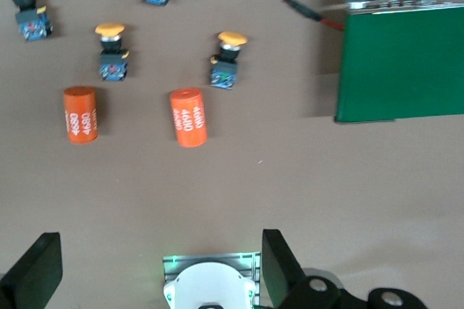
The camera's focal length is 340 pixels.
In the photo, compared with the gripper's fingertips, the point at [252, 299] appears lower.
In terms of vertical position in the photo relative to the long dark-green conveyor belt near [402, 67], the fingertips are further down.
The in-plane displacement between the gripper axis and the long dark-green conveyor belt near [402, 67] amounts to 12 in to the right and 4 in up.
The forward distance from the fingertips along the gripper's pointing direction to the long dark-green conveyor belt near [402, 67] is 11 in.
